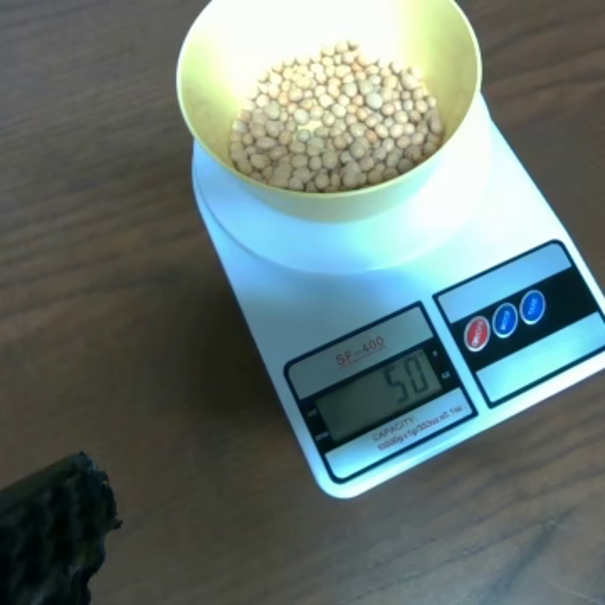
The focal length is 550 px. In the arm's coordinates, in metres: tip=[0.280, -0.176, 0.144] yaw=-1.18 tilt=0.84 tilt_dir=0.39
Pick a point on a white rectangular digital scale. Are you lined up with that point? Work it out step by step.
White rectangular digital scale: at (476, 227)
Going straight down, the gripper lands at: (366, 513)
Error right in the image ≈ 0.050 m
Error up in the image ≈ 0.124 m
Image right, in the arm's axes = (cos(yaw), sin(yaw)) = (cos(-1.18), sin(-1.18)) = (0.381, -0.925)
Image up, in the arm's axes = (-sin(yaw), cos(yaw)) = (0.925, 0.381)
Move = error right × image right + error up × image up = 0.050 × (0.381, -0.925) + 0.124 × (0.925, 0.381) = (0.134, 0.001) m
Goal = tip + move = (0.280, -0.176) + (0.134, 0.001) = (0.414, -0.175) m
Length of the move = √(0.134² + 0.001²) = 0.134 m
Lined up (within 0.02 m)? 0.134 ≥ 0.02, so no
